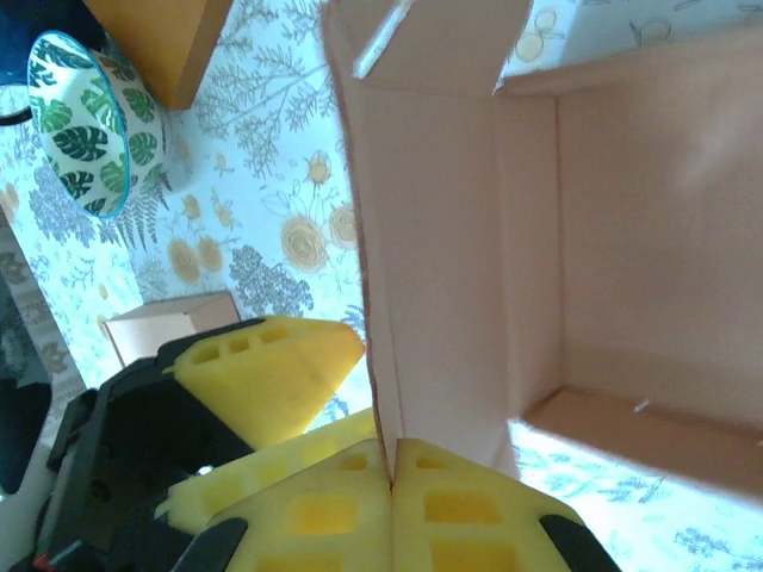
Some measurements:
Prompt: open gripper how much for the leaf-patterned bowl?
Response: ~11.4 centimeters

Prompt: The leaf-patterned bowl — depth?
Response: ~36.3 centimeters

Prompt: Camera distance of the box at (x=563, y=229)?
Response: ~21.0 centimeters

